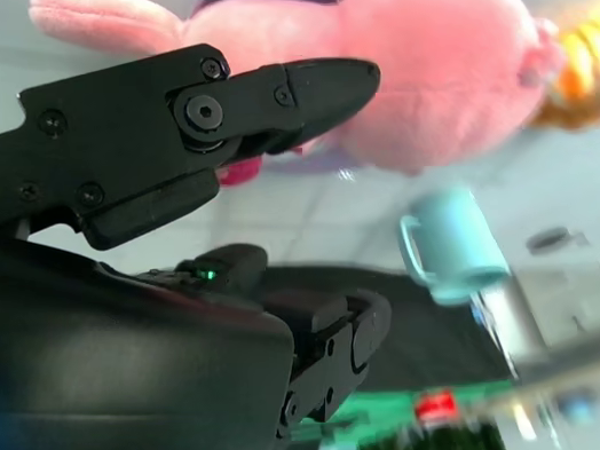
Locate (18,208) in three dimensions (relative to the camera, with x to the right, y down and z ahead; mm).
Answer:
(-41, -2, 66)

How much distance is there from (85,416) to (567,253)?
0.717m

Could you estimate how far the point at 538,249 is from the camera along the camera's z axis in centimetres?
60.8

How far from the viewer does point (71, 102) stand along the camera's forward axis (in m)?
0.073

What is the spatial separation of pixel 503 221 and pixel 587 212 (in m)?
0.111

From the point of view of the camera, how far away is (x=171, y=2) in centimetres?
24.9

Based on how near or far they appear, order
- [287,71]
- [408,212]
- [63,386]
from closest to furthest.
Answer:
[63,386], [287,71], [408,212]

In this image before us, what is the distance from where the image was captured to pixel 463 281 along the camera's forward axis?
1.355 feet

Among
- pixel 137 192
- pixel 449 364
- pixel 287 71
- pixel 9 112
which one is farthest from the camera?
pixel 449 364

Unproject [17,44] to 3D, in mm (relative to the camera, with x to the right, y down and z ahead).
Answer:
(-158, -101, 251)

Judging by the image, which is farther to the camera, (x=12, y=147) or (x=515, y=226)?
(x=515, y=226)

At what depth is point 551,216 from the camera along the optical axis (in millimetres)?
535

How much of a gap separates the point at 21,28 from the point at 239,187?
201 mm

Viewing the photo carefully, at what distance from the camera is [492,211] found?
1.654 feet

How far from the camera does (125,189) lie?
0.076 metres

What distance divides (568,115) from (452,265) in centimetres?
15.2

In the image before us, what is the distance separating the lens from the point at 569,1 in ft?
0.953

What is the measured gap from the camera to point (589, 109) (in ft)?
1.014

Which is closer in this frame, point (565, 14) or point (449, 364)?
point (565, 14)

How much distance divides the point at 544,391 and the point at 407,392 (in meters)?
0.646

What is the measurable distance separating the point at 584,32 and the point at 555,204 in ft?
0.861

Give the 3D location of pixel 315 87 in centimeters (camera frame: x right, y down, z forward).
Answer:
(0.4, -3.2, 10.5)

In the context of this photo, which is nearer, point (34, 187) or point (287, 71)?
point (34, 187)
